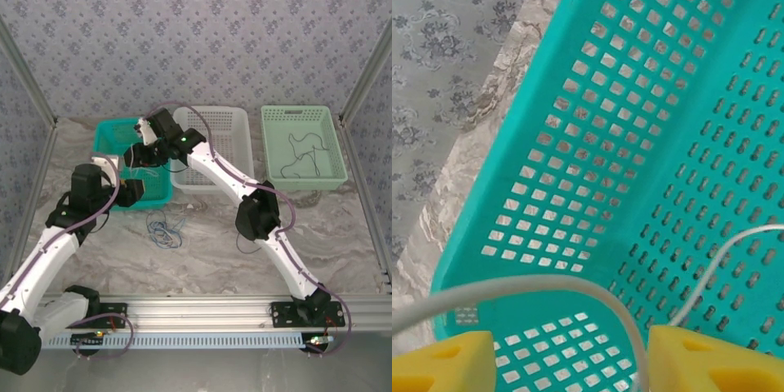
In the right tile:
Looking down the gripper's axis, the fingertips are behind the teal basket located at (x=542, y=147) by 147 millimetres.
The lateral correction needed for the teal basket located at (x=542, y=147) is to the left.
